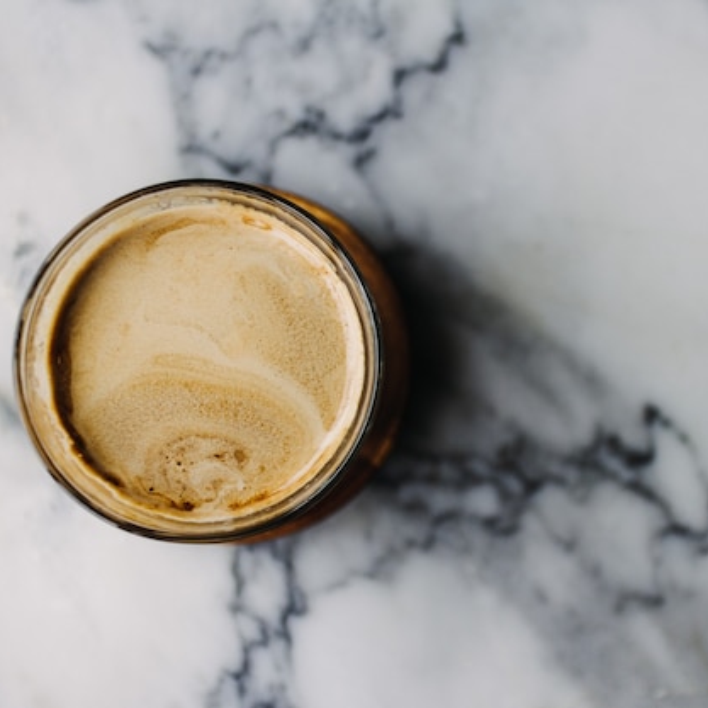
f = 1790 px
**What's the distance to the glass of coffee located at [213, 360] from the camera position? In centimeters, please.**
39.9 cm

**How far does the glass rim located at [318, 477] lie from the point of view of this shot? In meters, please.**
0.385 m

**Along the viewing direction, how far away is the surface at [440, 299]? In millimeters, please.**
423 mm

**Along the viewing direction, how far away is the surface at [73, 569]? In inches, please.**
16.9 in

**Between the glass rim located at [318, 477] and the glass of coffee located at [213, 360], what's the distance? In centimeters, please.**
3.8 cm

